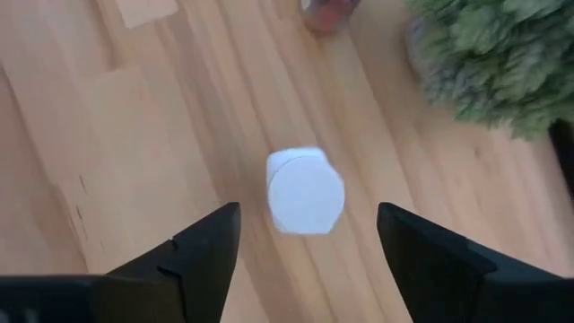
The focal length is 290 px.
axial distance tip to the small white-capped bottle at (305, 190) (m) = 0.036
